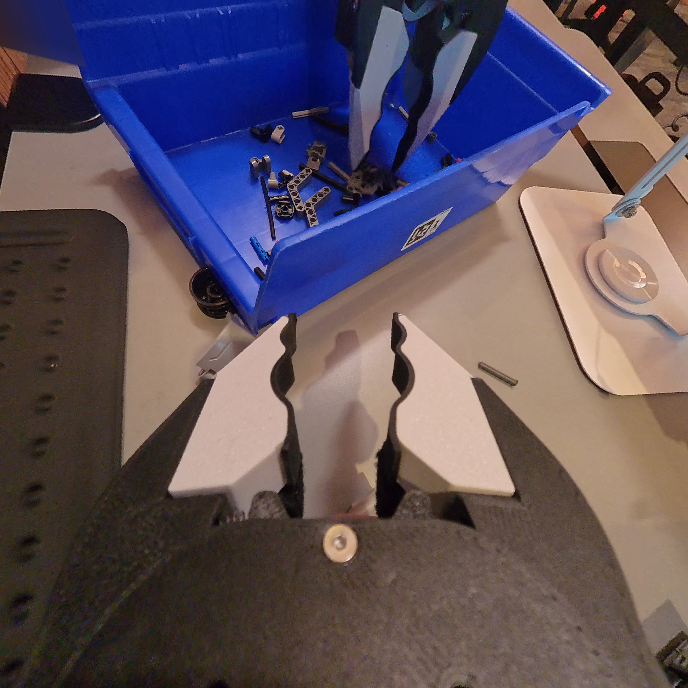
I want to know how far the spot at (588, 351) is from the camera.
Options: 51 cm | 107 cm | 25 cm
25 cm

I want to know how far the spot at (134, 300) is from the camera.
Options: 39 cm | 20 cm
20 cm

I want to know how far the spot at (558, 50) is from the camera.
Options: 15 cm | 10 cm | 31 cm | 21 cm
21 cm

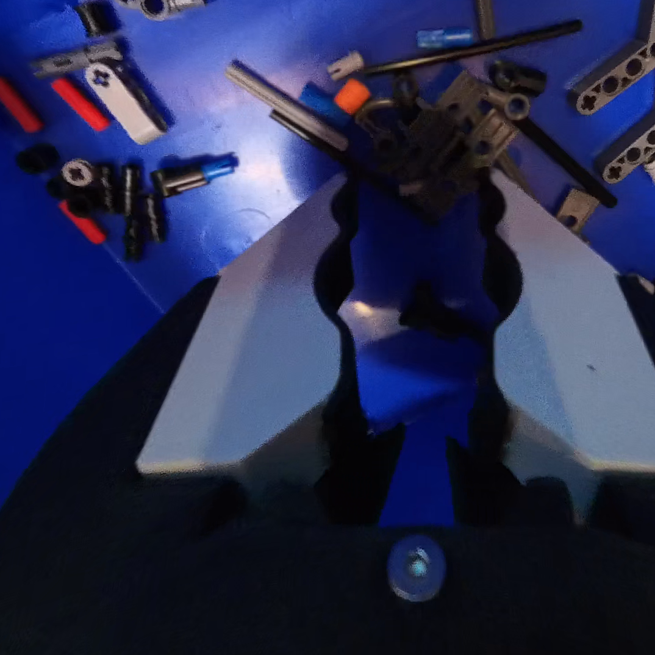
I want to know how far the spot at (609, 224) is from the camera.
Options: 15 cm | 10 cm
15 cm

I want to know how far the spot at (440, 536) is from the camera.
Options: 6 cm | 9 cm
6 cm

I want to know how far the spot at (308, 119) is from the camera.
Options: 6 cm | 14 cm
14 cm

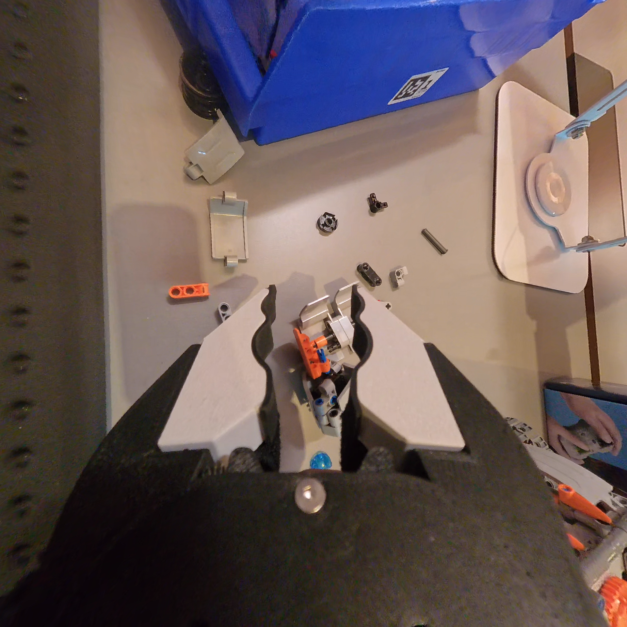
I want to know how far the spot at (101, 188) is from the camera.
Options: 16 cm | 8 cm | 2 cm | 4 cm
16 cm

I want to know how far the spot at (66, 268) is from the camera.
Options: 57 cm | 116 cm | 14 cm | 28 cm
14 cm

I want to know how far the spot at (66, 406) is from the camera.
Options: 13 cm | 8 cm | 22 cm | 37 cm
13 cm

